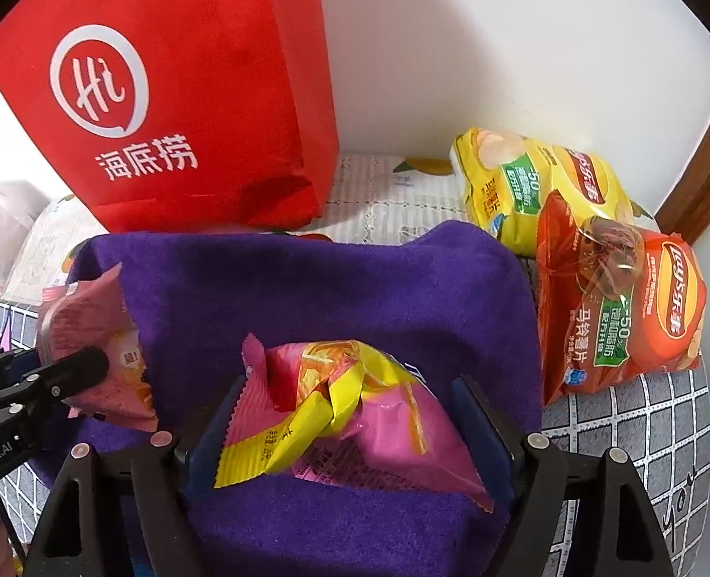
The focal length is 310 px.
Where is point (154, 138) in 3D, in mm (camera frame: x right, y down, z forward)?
(-118, -90, 139)

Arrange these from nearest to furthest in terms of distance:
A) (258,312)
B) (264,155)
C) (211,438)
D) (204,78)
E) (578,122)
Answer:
(211,438), (204,78), (264,155), (258,312), (578,122)

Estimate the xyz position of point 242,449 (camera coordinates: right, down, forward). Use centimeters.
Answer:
(-3.4, 4.9, 8.1)

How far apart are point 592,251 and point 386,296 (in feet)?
0.410

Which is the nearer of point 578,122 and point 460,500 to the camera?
point 460,500

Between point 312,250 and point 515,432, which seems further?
point 312,250

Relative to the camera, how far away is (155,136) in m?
0.137

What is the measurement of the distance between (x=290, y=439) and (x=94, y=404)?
12.0 centimetres

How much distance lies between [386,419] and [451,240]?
0.126 m

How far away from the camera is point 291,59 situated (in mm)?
118

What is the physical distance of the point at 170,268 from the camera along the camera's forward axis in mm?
191

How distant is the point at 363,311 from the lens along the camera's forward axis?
18.1 centimetres

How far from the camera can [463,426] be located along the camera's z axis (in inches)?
3.47

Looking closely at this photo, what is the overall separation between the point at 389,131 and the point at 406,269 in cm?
16.2

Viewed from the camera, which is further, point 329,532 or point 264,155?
point 264,155

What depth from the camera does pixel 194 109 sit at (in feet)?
0.411

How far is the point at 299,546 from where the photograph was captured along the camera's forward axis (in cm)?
12.1

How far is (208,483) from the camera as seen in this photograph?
0.214 feet

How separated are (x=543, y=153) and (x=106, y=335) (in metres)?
0.306

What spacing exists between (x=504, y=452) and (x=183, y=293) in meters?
0.207

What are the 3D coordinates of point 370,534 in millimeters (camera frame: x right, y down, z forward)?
(9, 129, 124)

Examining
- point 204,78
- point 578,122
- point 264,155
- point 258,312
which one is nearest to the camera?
point 204,78

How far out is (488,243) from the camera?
167 millimetres
